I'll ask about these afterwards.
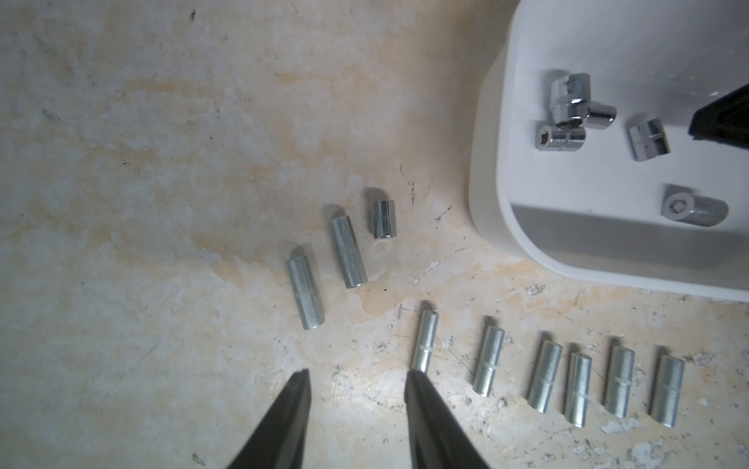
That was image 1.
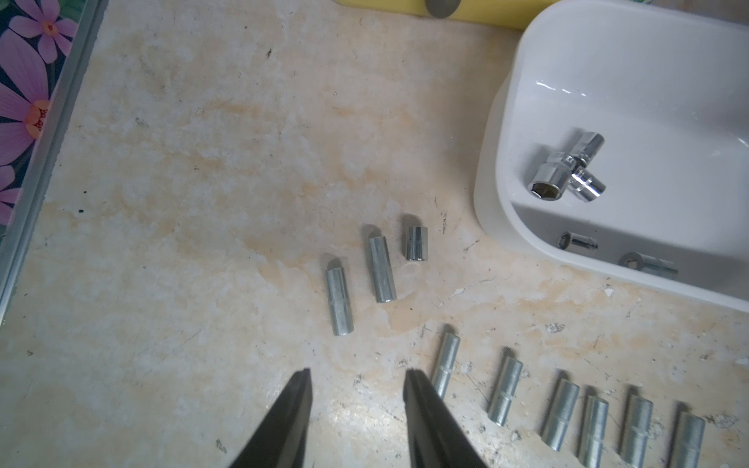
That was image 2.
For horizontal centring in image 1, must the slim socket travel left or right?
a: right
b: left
b: left
